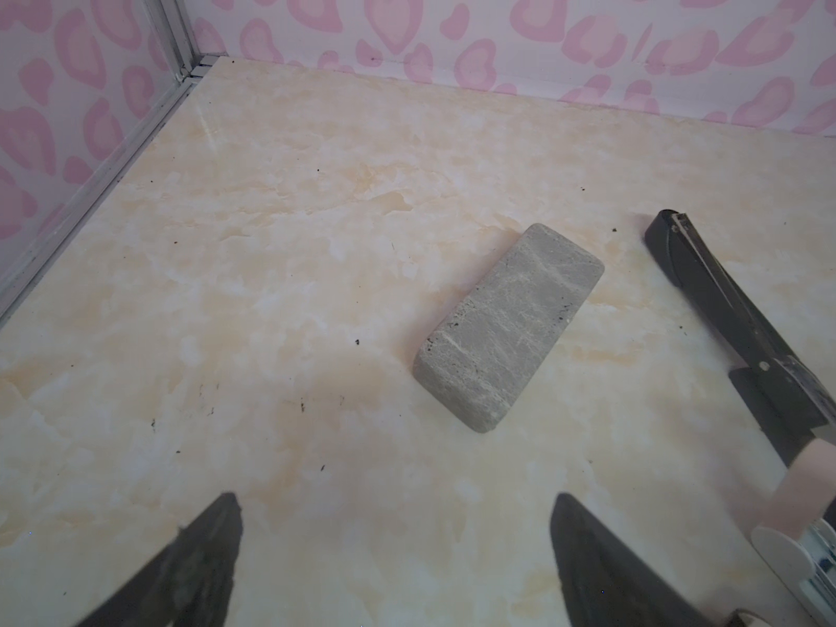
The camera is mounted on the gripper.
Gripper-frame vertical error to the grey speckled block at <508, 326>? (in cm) down by 2.7 centimeters
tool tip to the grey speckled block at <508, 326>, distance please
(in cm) 17.0 centimeters
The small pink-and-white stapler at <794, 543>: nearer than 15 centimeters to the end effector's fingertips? no
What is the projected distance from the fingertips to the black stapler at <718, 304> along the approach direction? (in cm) 18.4 centimeters
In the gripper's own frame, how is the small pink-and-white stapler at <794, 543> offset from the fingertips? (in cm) right by 21.8 centimeters, down by 10.0 centimeters, forward by 5.3 centimeters
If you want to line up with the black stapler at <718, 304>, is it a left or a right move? right
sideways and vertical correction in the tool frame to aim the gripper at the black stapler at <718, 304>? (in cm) right by 25.9 centimeters, down by 3.0 centimeters
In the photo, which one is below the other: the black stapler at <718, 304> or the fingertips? the fingertips
